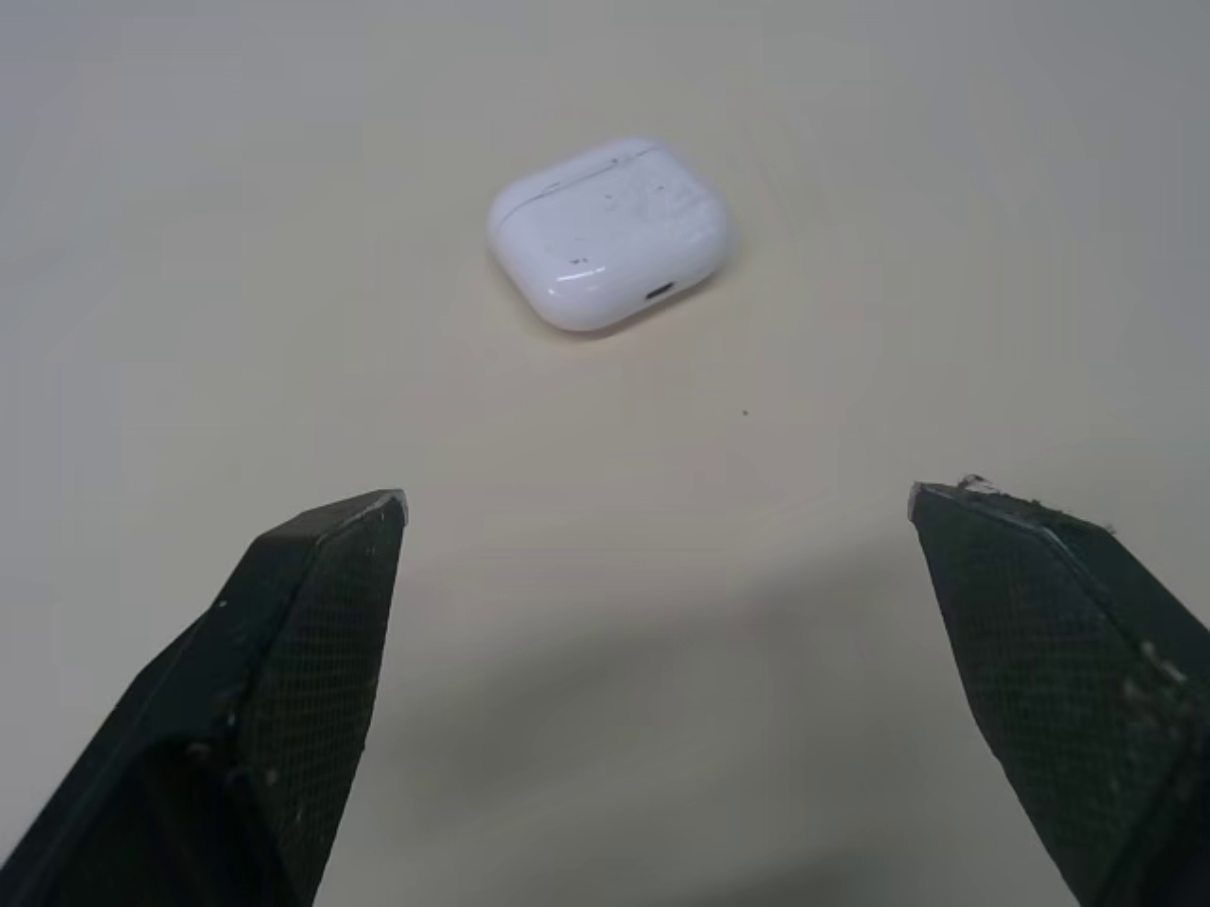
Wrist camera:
Question: What's the actual width across the small white earbud case in cm? Answer in a sentence.
Answer: The true width of the small white earbud case is 4.7 centimeters.

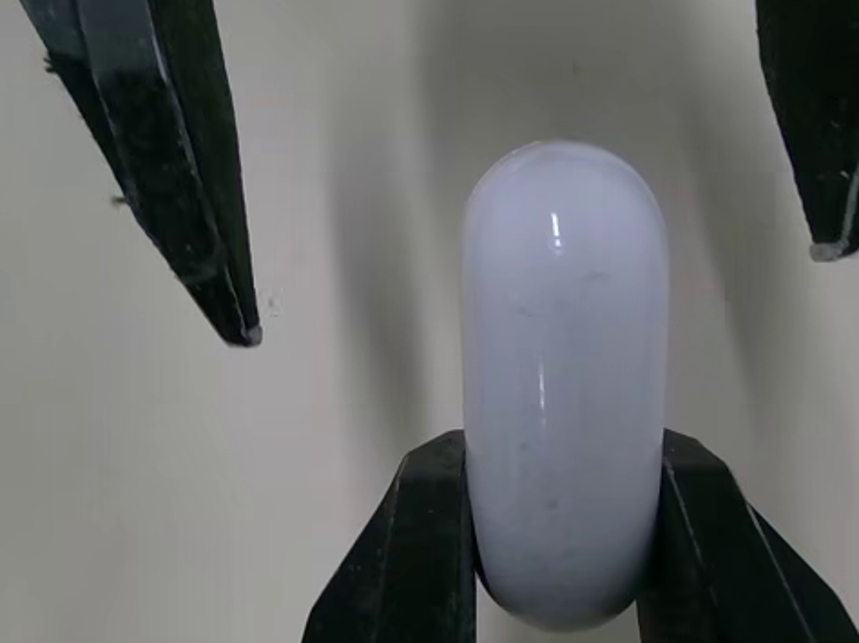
Question: What's the actual width across the white earbud in cm? Answer in a sentence.
Answer: The true width of the white earbud is 2.0 centimeters.

